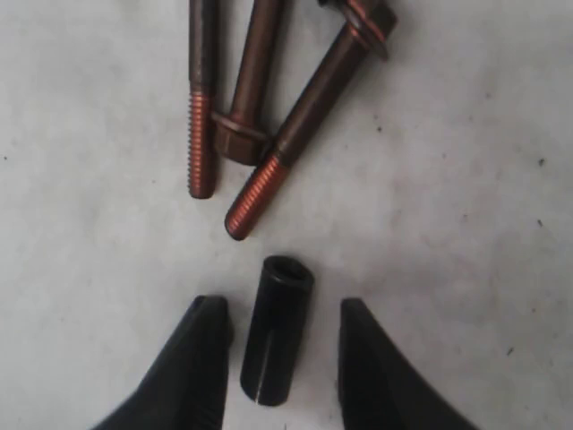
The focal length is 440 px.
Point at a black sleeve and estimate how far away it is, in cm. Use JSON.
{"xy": [278, 331], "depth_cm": 13.3}
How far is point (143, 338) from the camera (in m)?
0.159
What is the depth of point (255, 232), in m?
0.142
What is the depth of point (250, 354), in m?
0.139
